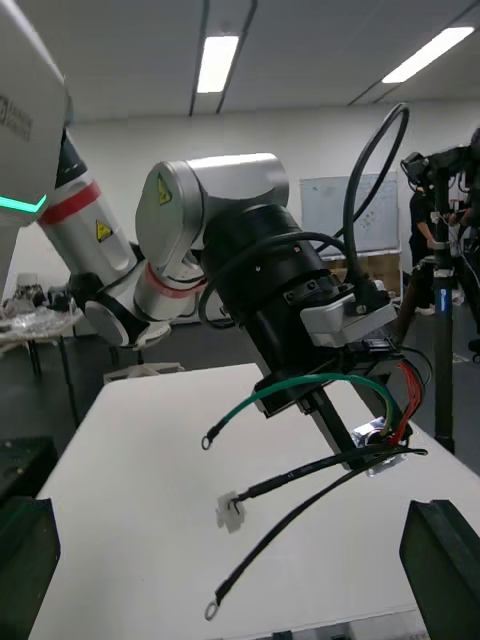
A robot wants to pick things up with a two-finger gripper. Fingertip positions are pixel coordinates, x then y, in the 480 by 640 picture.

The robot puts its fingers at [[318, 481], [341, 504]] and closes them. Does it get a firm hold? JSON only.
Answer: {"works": false, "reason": "finger_hits_object"}

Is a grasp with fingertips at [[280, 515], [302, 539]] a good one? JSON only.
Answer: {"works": true}

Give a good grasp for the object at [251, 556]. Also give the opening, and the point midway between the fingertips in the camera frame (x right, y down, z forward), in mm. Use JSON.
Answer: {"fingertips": [[264, 531], [283, 561]], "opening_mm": 54, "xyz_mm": [48, 276, 478]}

